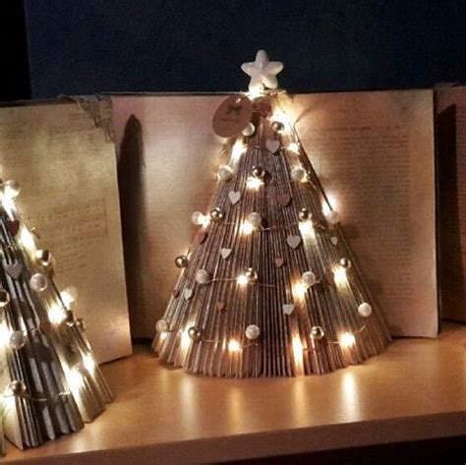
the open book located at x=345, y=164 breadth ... 24.9 cm
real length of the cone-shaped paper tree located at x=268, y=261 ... 24.2 cm
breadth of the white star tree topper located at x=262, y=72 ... 2.9 cm
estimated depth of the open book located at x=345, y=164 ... 102.4 cm
